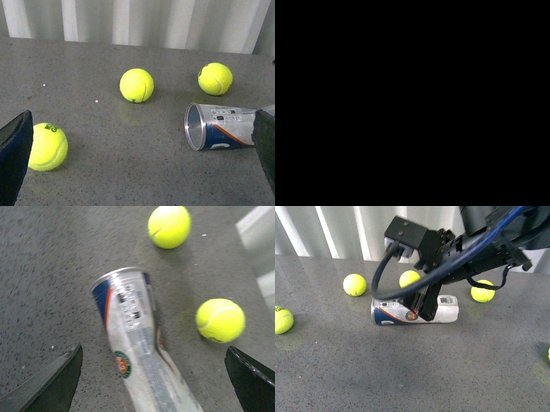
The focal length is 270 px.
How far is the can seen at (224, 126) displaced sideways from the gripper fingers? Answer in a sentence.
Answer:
The off-center distance of the can seen at (224, 126) from the gripper centerline is 153 mm right.
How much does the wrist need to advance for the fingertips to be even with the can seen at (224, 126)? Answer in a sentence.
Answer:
The along-axis distance from the fingertips to the can seen at (224, 126) works out to 222 mm.
